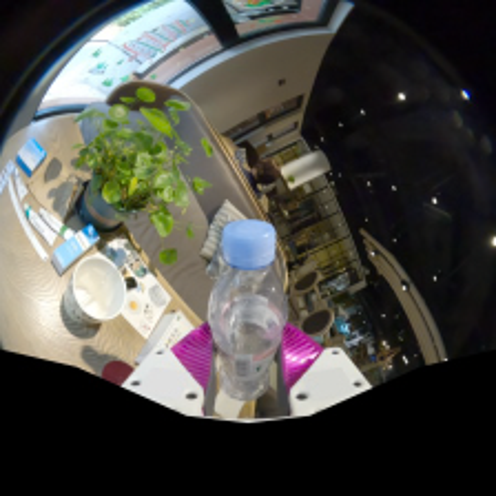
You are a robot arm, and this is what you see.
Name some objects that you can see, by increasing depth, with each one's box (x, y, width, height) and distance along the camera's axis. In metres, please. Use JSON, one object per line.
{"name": "dark red round object", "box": [102, 361, 31, 24], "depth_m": 0.235}
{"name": "green potted plant", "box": [75, 86, 135, 151], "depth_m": 0.247}
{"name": "white printed paper", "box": [102, 239, 68, 100], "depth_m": 0.398}
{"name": "white printed paper", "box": [215, 390, 31, 28], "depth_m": 0.416}
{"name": "grey sofa", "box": [80, 82, 186, 239], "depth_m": 0.948}
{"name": "striped pillow", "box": [199, 199, 47, 62], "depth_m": 1.238}
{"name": "white cylindrical lampshade", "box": [281, 151, 49, 39], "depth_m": 4.558}

